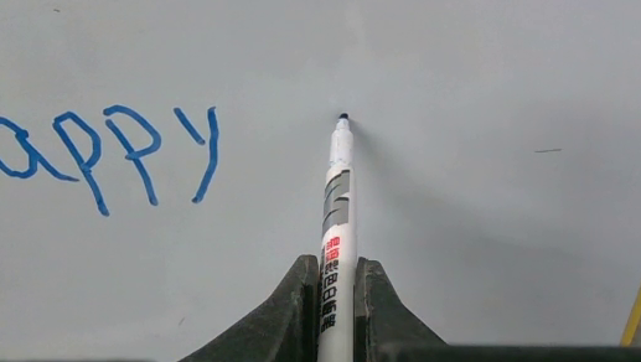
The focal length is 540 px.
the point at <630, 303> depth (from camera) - 27.0 cm
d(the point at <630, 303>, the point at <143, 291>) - 24.6 cm
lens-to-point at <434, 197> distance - 22.5 cm
